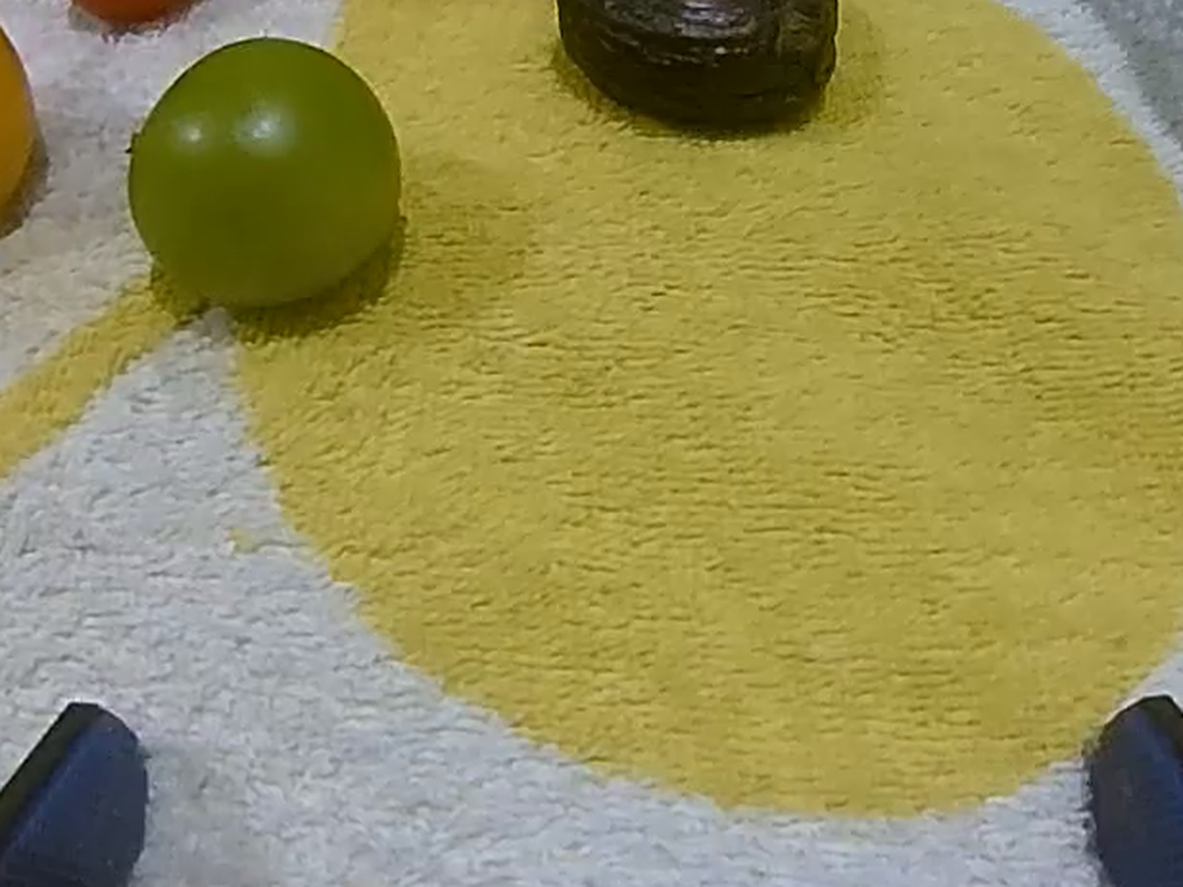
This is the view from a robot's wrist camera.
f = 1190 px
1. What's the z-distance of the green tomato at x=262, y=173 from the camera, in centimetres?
13.2 cm
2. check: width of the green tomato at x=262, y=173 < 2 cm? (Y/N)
N
